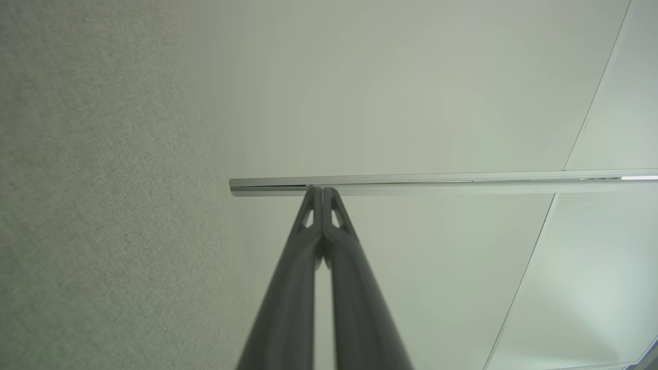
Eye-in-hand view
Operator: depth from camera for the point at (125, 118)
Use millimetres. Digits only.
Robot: 196
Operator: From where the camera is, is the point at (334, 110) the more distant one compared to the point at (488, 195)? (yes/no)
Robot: No
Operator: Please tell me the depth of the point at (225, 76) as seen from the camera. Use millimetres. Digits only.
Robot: 635
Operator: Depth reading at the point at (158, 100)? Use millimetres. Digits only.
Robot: 240
